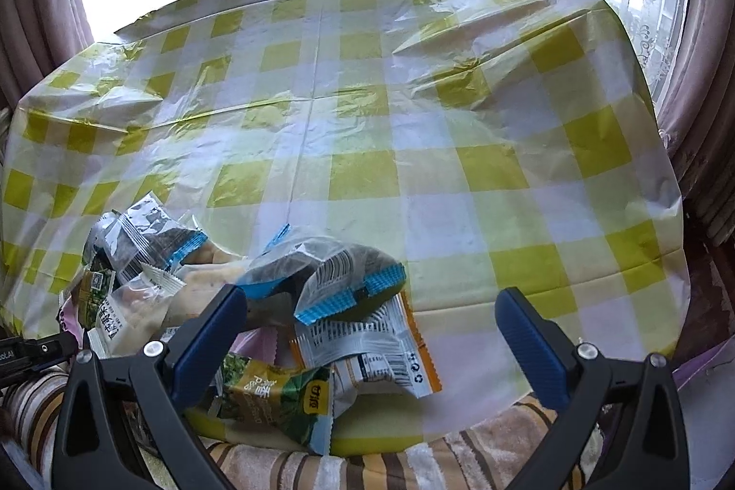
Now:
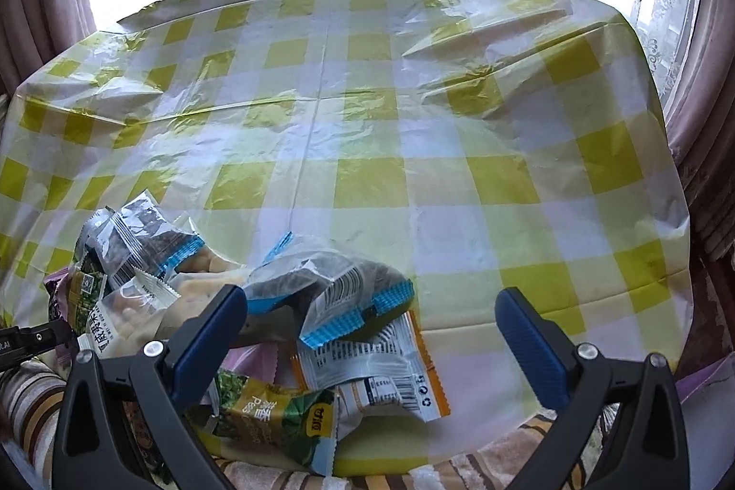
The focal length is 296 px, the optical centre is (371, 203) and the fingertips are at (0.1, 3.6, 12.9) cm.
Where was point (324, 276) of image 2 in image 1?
[315, 257]
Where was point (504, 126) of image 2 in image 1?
[492, 116]
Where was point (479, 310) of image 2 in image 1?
[470, 291]
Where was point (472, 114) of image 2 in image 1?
[461, 105]
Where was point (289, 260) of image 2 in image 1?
[286, 246]
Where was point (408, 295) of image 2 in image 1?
[400, 278]
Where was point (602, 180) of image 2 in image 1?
[591, 164]
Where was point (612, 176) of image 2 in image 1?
[600, 159]
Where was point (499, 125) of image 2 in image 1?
[487, 115]
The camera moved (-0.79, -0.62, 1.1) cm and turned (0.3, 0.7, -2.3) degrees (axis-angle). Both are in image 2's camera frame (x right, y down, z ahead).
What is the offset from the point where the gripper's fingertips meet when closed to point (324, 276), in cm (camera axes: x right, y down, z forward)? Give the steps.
Match in image 1: (315, 257)
Lens distortion: small
With the camera's turn undone = (315, 257) rotated by (-0.3, -0.7, 2.3) degrees = (309, 256)
Disparity in y = 256 - 276 = -20 px
Pixels from centre = 256 - 203 = 53 px
Depth = (focal length * move down - pixels from centre * move ahead) / disparity = (296 * (-0.62) - 53 * 1.1) / (-20) = (-183.52 - 58.3) / (-20) = -241.82 / (-20) = 12.1 cm
Right of the camera = (x - centre x) * depth / focal length = (324 - 371) * 12.1 / 296 = -1.9 cm
Down from the camera = (y - centre y) * depth / focal length = (276 - 203) * 12.1 / 296 = 3.0 cm
Offset = (right, down, depth) - fingertips = (-1.9, 3.0, 12.1) - (0.1, 3.6, 12.9) = (-2.0, -0.6, -0.8) cm
Between the fingers? maybe
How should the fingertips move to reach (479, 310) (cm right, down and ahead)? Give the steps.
Match in image 1: (470, 291)
Lens distortion: too large to triangulate
Depth ~ 16.2 cm
Right of the camera ~ 6.5 cm
Down from the camera ~ 6.5 cm
Offset = (right, down, depth) - fingertips = (6.5, 6.5, 16.2) - (0.1, 3.6, 12.9) = (6.4, 2.9, 3.3) cm
Between the fingers? no
